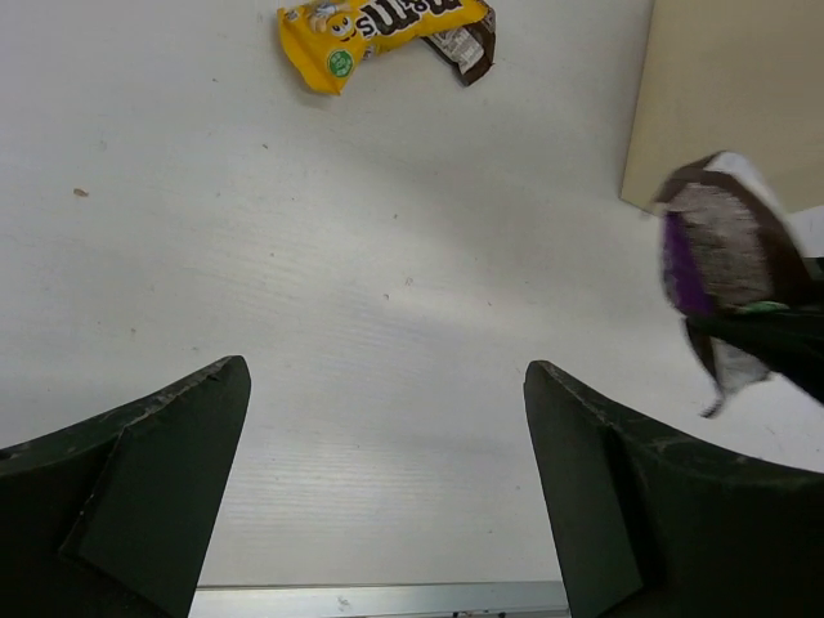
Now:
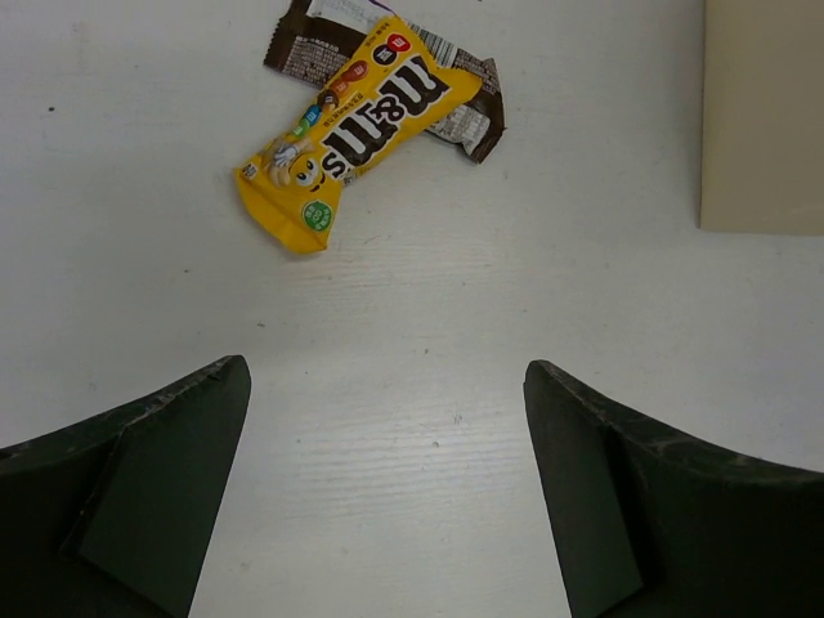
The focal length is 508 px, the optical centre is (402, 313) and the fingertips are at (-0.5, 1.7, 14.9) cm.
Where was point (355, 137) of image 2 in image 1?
[386, 12]
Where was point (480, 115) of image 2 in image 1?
[478, 44]
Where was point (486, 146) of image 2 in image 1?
[475, 72]
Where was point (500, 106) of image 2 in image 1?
[493, 43]
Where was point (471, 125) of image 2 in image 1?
[469, 49]
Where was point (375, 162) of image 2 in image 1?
[394, 42]
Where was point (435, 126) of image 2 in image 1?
[442, 41]
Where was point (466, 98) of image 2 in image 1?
[473, 19]
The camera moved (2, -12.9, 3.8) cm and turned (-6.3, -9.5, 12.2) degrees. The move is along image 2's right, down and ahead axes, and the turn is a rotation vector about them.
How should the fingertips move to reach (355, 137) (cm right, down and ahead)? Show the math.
In image 1: (386, 12)
Lens distortion: small
With the camera's turn undone = (386, 12) rotated by (6.3, 9.5, -12.2) degrees = (397, -66)
Shift in y = -66 − 137 = -203 px
Pixels from centre = -66 − 313 = -379 px
Depth = (focal length × move down − pixels from centre × move ahead) / shift = (508 × (-12.9) − (-379) × 3.8) / (-203) = (-6553.2 − (-1440.2)) / (-203) = -5113 / (-203) = 25.2 cm
Right of the camera = (x − centre x) × depth / focal length = (355 − 402) × 25.2 / 508 = -2.3 cm
Down from the camera = (y − centre y) × depth / focal length = (137 − 313) × 25.2 / 508 = -8.7 cm
Offset = (right, down, depth) − fingertips = (-2.3, -8.7, 25.2) − (-0.5, 1.7, 14.9) = (-1.8, -10.4, 10.3) cm
Between the fingers? no
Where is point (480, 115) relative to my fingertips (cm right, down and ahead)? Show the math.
In image 1: (478, 44)
Lens distortion: small
With the camera's turn undone = (478, 44) rotated by (6.3, 9.5, -12.2) degrees = (503, -63)
Shift in y = -63 − 115 = -178 px
Pixels from centre = -63 − 313 = -376 px
Depth = (focal length × move down − pixels from centre × move ahead) / shift = (508 × (-12.9) − (-376) × 3.8) / (-178) = (-6553.2 − (-1428.8)) / (-178) = -5124.4 / (-178) = 28.8 cm
Right of the camera ≈ 4.5 cm
Down from the camera ≈ -11.4 cm
Offset = (right, down, depth) − fingertips = (4.5, -11.4, 28.8) − (-0.5, 1.7, 14.9) = (5.0, -13.1, 13.9) cm
Between the fingers? no
